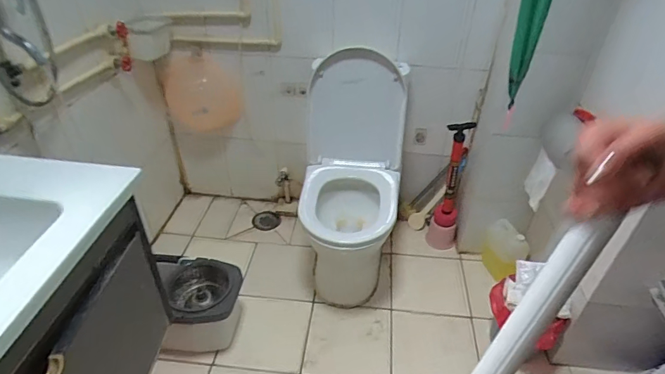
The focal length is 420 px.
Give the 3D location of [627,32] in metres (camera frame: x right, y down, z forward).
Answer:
(0.885, -0.462, 1.261)

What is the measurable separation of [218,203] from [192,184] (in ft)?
0.599

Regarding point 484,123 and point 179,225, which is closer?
point 484,123

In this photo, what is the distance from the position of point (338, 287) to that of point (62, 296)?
108.5 centimetres

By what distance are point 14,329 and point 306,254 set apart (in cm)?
130.9

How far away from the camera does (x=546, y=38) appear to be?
121.0 cm

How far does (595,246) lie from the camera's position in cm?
37.3

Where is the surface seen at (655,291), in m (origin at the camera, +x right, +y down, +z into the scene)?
(0.877, 0.285, 1.145)

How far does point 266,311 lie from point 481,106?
1.139 metres

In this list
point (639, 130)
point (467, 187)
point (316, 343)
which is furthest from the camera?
point (467, 187)

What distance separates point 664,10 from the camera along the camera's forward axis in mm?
1232

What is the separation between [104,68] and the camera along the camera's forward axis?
5.130ft

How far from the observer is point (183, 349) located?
1479mm

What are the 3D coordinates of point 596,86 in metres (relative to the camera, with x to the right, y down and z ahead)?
(0.840, -0.320, 1.341)

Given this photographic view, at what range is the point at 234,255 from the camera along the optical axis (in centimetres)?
187.0

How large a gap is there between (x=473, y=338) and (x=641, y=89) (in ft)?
3.165

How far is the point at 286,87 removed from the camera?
5.931 ft

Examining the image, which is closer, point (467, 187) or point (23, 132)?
point (23, 132)

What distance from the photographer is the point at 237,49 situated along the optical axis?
1718 mm

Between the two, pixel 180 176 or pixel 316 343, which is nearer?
pixel 316 343

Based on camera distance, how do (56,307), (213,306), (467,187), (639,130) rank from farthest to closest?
(467,187) > (213,306) > (56,307) > (639,130)

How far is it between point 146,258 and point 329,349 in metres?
0.777

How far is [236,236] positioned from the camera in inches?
75.45
